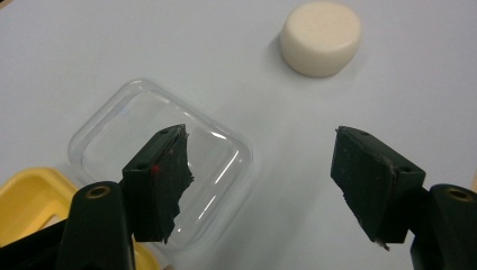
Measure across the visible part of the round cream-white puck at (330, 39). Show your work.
Real size ~ 6.5 cm
Edges: (279, 39), (360, 39)
Apparent size = 360 - 279 = 81 px
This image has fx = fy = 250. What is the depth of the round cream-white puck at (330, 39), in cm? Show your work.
Depth = focal length * real size / apparent size = 250 * 6.5 / 81 = 20.1 cm
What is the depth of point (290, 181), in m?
0.185
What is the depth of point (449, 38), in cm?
22.9
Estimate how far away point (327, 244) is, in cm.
16.6
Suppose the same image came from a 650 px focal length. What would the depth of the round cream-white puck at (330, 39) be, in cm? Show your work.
Depth = focal length * real size / apparent size = 650 * 6.5 / 81 = 52.2 cm
